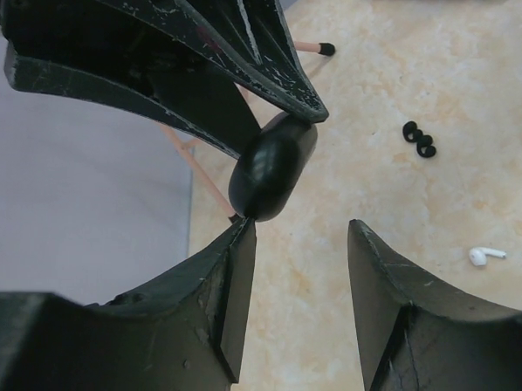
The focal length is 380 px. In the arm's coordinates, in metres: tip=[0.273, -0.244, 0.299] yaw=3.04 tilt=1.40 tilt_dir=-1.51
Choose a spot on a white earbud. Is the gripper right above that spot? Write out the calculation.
White earbud: at (478, 251)
Spot straight below the gripper: (298, 230)
Offset right in the picture ≈ -0.016 m (measured parallel to the ground, though from here the point appears right of the landing spot)
Offset up in the picture ≈ 0.053 m (measured parallel to the ground, though from here the point appears below the landing spot)
Picture right, in the arm's axes = (cos(yaw), sin(yaw)) = (cos(3.04), sin(3.04)) = (-0.995, 0.101)
Picture up, in the arm's axes = (-sin(yaw), cos(yaw)) = (-0.101, -0.995)
Move = offset right × picture right + offset up × picture up = -0.016 × (-0.995, 0.101) + 0.053 × (-0.101, -0.995) = (0.011, -0.054) m
New position = tip + move = (0.273, -0.244) + (0.011, -0.054) = (0.284, -0.298) m
Length of the move = √(0.011² + (-0.054)²) = 0.055 m
Lined up (within 0.02 m)? 0.055 ≥ 0.02, so no
